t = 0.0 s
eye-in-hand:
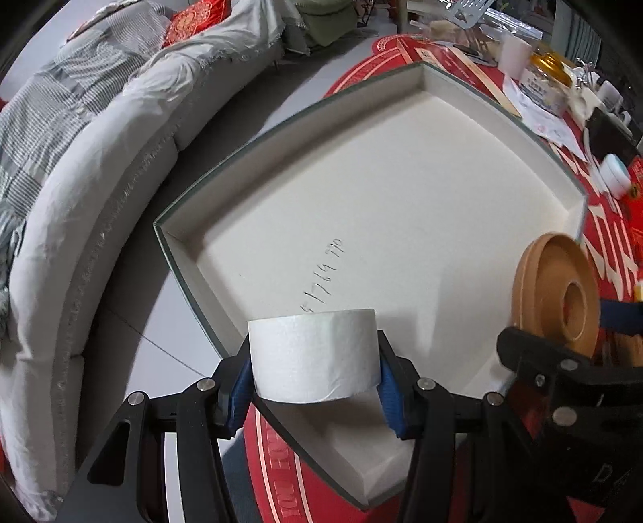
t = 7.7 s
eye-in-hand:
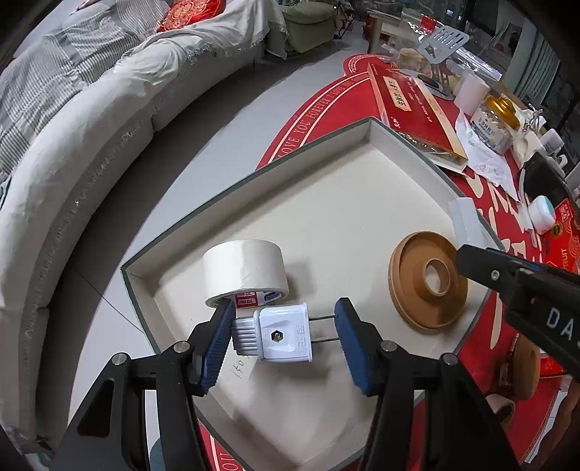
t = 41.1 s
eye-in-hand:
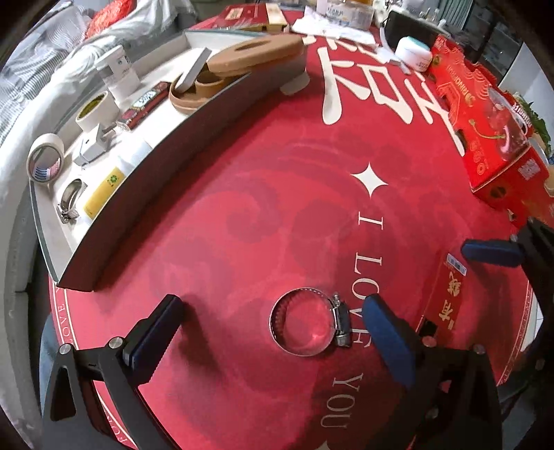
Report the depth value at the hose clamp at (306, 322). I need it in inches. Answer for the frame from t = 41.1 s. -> Approximately 4.2 in.
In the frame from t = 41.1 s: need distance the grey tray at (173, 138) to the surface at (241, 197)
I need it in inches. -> Just about 2.2 in.
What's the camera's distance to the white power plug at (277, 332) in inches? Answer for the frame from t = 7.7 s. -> Approximately 4.1 in.
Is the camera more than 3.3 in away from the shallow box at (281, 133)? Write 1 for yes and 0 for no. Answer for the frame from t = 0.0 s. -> 1
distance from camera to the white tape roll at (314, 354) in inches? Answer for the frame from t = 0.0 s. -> 2.9 in, roughly.
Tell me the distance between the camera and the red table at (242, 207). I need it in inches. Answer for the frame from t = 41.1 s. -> Looks like 5.0 in.
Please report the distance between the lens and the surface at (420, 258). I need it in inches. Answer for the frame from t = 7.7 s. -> That's 6.3 in.
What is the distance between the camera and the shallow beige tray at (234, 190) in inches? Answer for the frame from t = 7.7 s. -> I'd estimate 6.5 in.
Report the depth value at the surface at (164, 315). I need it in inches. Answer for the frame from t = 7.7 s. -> Looks like 6.0 in.
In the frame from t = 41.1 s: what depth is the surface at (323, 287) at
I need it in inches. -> The depth is 4.4 in.
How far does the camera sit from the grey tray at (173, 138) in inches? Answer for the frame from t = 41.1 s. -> 4.2 in, roughly.
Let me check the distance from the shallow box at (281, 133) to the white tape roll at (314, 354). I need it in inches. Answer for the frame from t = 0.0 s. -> ~5.9 in
